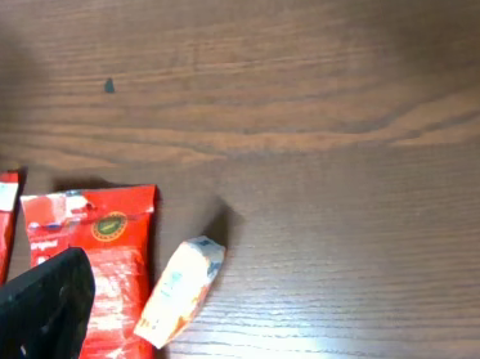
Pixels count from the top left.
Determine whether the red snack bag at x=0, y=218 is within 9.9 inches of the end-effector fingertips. no
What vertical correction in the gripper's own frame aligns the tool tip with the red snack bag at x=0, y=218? down: 6.5 inches
